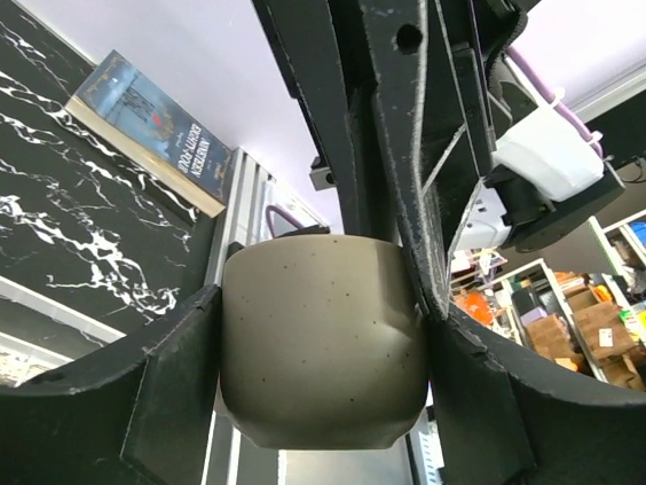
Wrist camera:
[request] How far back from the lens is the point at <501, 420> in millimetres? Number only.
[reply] 80
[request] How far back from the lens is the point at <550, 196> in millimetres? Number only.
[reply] 435
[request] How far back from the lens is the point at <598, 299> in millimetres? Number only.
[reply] 3154
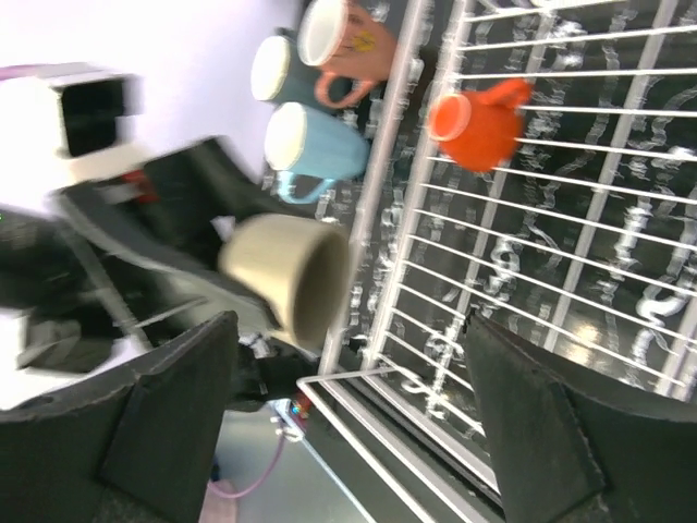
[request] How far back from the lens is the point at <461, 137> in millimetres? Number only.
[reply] 332
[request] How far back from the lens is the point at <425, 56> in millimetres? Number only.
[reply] 497
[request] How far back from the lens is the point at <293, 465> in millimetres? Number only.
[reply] 645
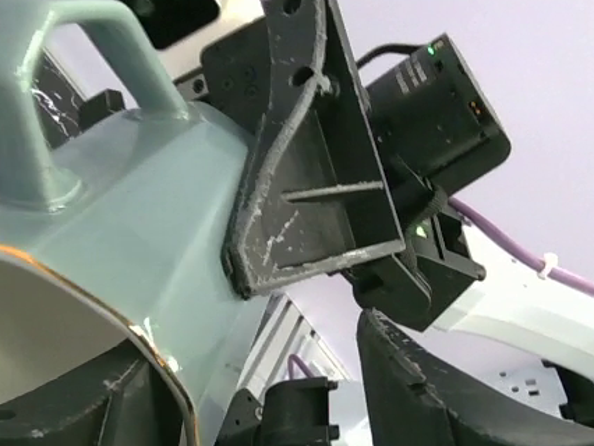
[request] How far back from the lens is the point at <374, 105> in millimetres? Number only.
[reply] 270
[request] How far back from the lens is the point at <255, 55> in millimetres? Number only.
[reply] 212
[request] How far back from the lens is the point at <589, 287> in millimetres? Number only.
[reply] 368
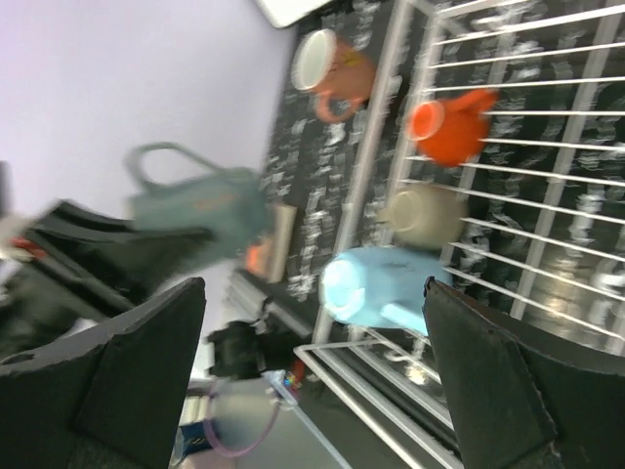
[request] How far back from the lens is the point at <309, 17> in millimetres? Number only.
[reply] 741
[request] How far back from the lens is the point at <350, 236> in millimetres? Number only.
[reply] 430
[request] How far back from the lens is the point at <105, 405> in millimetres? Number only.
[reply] 80
